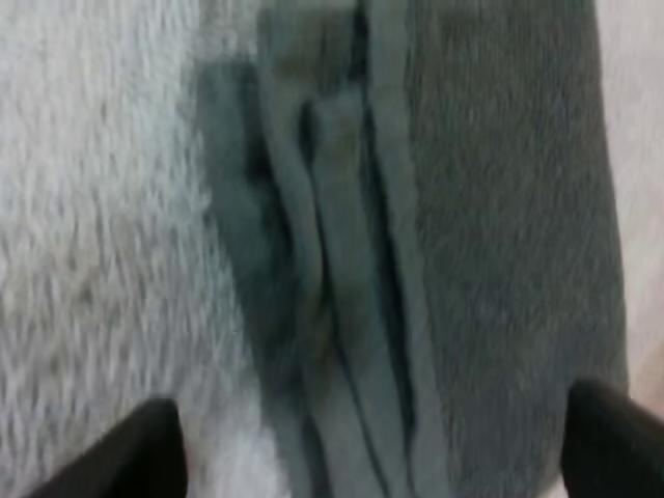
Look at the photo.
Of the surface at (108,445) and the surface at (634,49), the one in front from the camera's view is the surface at (108,445).
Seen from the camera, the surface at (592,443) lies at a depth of seventy-three millimetres.
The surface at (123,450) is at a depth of sixty-seven millimetres.
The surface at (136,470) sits sixty-eight millimetres from the camera.
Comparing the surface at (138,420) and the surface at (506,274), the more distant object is the surface at (506,274).
